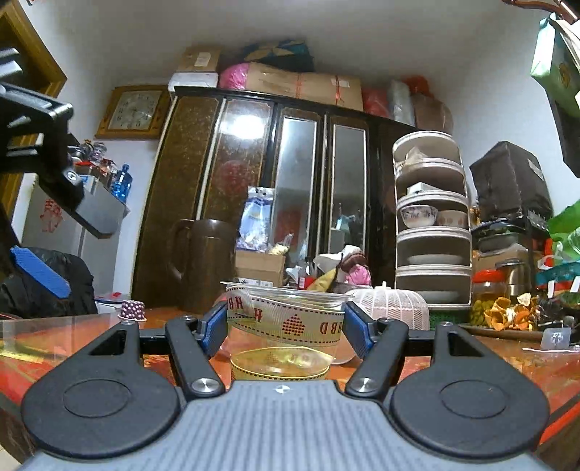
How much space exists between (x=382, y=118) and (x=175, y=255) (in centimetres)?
163.9

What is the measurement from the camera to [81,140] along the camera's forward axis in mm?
1673

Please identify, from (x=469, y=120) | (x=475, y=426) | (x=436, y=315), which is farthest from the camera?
(x=469, y=120)

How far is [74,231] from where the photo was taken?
115.4cm

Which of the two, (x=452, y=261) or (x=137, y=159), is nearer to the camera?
(x=452, y=261)

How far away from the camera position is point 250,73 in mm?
1574

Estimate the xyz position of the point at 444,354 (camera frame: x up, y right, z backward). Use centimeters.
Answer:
(-3.3, 4.7, -6.5)

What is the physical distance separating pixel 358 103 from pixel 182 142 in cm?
121.4

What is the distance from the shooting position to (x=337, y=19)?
1378 mm

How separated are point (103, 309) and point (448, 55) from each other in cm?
285.6

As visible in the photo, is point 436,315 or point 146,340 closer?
point 146,340

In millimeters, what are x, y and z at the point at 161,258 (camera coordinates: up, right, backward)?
(-87, -651, -1304)

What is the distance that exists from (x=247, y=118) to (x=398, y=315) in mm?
1450

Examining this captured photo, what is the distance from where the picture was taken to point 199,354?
70mm

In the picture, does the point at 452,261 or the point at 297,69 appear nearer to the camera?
the point at 452,261

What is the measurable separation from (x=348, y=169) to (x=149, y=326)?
56.72 inches

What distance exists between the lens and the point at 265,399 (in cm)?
5.2

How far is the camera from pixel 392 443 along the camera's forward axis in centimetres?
3.6

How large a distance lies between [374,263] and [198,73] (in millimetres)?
1709

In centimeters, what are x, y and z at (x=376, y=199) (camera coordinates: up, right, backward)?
(24.8, 53.4, -152.1)

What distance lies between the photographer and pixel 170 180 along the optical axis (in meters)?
1.380

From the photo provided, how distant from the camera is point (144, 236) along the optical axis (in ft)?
4.291

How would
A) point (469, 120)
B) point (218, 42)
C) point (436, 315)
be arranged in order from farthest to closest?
point (218, 42)
point (469, 120)
point (436, 315)
